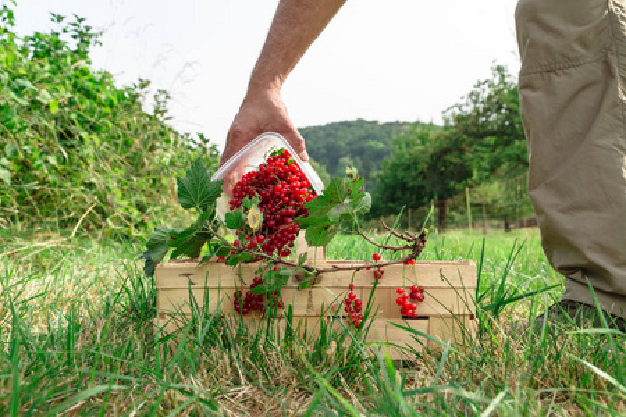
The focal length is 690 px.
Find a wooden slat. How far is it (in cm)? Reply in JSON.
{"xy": [331, 278], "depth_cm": 81.8}
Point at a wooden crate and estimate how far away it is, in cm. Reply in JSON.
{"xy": [330, 296], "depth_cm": 81.8}
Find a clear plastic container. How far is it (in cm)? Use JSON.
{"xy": [253, 161], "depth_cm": 91.1}
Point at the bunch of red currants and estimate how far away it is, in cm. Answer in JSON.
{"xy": [274, 202], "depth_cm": 83.1}
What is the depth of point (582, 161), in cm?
86.2
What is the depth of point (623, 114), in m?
0.854
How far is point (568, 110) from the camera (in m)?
0.882
